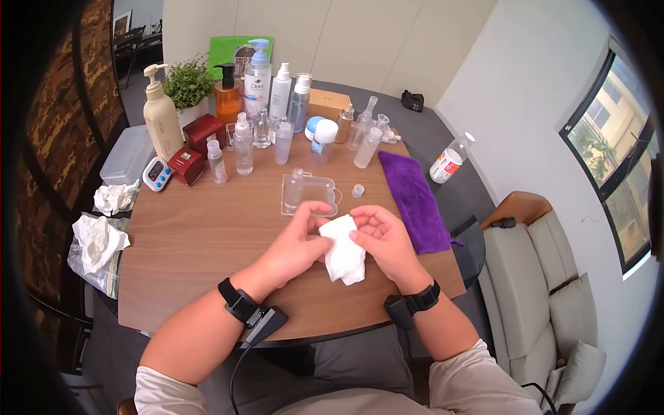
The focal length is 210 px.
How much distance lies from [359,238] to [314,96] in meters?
0.50

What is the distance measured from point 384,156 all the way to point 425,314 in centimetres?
42.1

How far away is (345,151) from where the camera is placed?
552mm

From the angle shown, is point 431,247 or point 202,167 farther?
point 431,247

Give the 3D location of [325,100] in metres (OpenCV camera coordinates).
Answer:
(-0.049, -0.335, 0.610)

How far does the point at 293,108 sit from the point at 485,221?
1069mm

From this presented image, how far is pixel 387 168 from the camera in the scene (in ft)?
1.82

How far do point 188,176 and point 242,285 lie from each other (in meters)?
0.27

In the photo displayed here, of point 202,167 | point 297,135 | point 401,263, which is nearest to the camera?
point 401,263

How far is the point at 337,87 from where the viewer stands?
2.06 meters

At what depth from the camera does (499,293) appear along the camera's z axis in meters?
0.85

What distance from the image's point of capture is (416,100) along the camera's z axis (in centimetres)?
244.7

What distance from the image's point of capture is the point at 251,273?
0.842 ft

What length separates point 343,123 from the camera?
51.9 cm

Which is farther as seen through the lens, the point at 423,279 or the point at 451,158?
the point at 451,158

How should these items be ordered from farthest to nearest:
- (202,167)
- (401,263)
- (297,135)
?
(297,135) → (202,167) → (401,263)

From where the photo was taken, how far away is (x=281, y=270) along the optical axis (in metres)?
0.27

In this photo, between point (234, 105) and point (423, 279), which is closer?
point (423, 279)

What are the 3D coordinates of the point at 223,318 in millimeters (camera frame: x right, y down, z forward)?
(-151, 142, 217)

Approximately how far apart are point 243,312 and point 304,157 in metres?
0.38

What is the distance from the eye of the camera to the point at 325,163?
1.673ft

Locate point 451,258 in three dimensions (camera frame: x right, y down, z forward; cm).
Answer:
(26.9, 12.4, 45.6)

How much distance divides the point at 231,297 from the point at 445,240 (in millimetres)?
473
